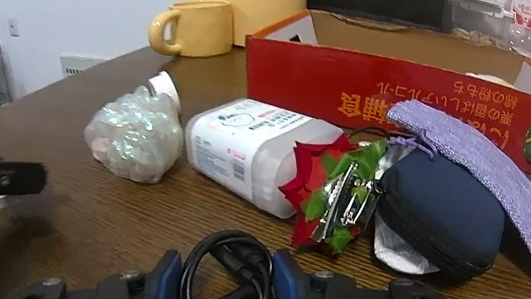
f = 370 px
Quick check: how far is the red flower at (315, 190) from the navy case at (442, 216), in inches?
2.4 in
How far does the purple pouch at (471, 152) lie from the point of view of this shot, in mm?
180 mm
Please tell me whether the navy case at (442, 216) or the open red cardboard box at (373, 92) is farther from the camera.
the open red cardboard box
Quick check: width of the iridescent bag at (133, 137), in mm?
64 mm
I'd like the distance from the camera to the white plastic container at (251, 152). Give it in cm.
19.5 cm
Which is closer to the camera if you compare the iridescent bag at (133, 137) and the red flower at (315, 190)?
the red flower
